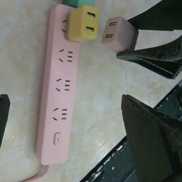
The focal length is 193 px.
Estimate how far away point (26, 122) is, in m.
0.286
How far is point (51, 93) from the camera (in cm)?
27.0
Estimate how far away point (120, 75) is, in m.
0.362
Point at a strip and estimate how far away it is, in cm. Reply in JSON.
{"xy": [59, 88], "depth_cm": 27.6}
